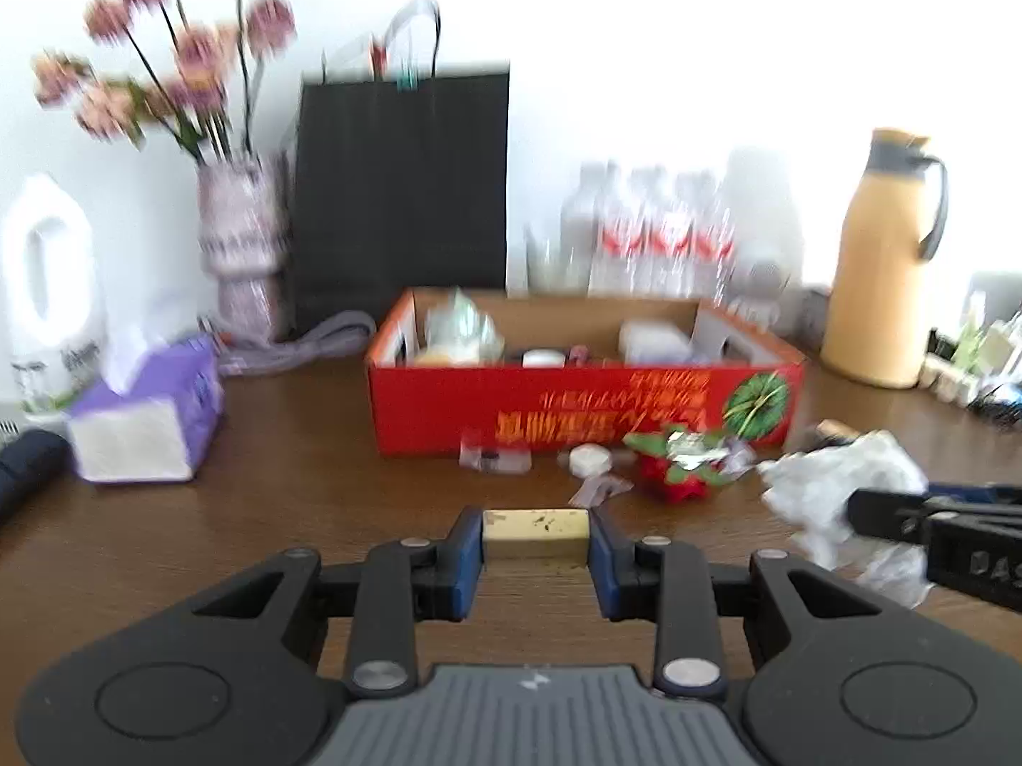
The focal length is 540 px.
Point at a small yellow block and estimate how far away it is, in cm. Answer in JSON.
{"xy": [513, 533], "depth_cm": 12.6}
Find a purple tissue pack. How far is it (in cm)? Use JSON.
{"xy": [153, 433], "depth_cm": 29.8}
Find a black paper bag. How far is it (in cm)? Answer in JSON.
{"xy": [398, 172], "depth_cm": 55.0}
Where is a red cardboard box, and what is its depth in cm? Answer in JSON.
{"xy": [494, 404], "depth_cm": 36.5}
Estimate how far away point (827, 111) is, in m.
0.638
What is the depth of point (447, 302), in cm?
55.8
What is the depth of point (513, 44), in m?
0.592
